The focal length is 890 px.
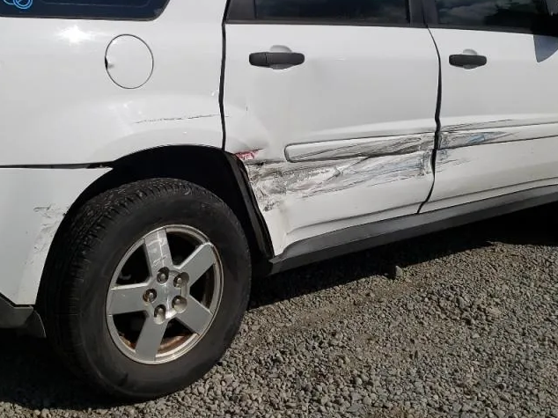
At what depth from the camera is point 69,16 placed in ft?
9.08

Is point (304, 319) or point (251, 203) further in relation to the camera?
point (304, 319)

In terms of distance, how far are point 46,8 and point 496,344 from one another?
2.30 metres

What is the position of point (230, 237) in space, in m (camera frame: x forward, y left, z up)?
(3.17, 0.17, -0.10)

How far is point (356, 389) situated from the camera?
3373mm

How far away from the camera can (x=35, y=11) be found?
2722 millimetres

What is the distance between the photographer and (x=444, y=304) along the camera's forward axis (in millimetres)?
4203

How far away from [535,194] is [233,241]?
2.05 m

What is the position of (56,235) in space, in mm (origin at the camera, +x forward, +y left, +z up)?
(2852, 718, -85)

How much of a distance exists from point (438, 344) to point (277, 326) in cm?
67

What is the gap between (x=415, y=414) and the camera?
10.6 feet

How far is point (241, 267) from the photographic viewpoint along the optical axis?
10.6 feet

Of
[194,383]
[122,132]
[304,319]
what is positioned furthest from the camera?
[304,319]

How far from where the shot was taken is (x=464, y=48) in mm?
3961

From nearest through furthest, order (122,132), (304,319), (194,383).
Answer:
(122,132)
(194,383)
(304,319)

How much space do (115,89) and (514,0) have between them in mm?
2337

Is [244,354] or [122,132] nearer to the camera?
[122,132]

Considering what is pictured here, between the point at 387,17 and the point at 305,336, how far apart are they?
1.38 m

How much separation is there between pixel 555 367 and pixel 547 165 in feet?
4.17

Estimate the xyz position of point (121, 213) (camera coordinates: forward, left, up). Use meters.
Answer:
(2.84, 0.51, -0.01)

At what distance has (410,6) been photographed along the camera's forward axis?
3.81 metres

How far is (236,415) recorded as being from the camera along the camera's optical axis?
3154 millimetres
